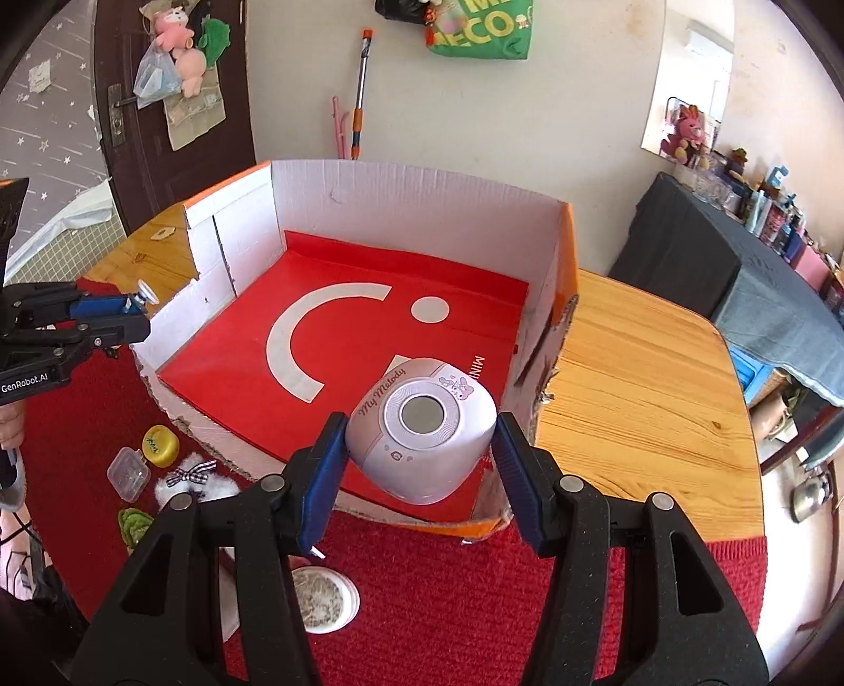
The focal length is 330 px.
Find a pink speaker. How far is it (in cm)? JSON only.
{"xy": [417, 434], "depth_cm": 9.6}
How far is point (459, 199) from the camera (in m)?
0.24
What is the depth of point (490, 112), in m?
0.95
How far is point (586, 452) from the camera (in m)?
0.20
